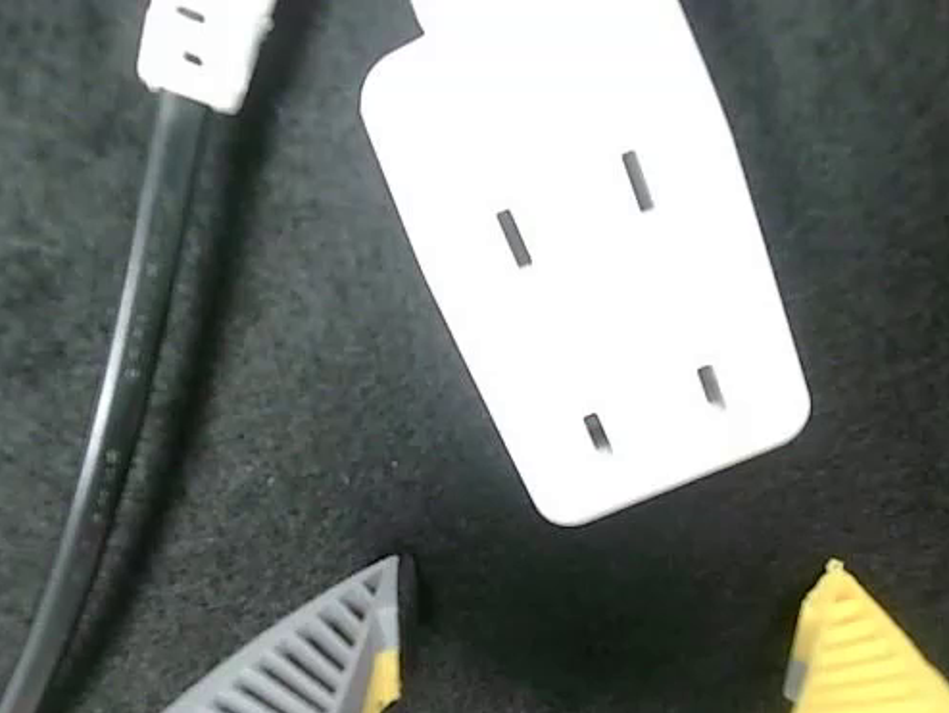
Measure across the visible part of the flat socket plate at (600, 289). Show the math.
Physical size ≈ 3.0 cm
Edges: (430, 290), (741, 166)
Size in the image = √((741 - 430)² + (290 - 166)²) = 335 px
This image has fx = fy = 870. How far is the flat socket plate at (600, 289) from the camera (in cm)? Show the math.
Depth = focal length · physical size / size in the image = 870 · 3.0 / 335 = 7.8 cm
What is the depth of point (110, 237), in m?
0.099
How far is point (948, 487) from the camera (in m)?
0.112
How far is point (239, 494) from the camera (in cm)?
11.1
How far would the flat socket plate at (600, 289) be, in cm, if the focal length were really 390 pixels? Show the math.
Depth = focal length · physical size / size in the image = 390 · 3.0 / 335 = 3.5 cm
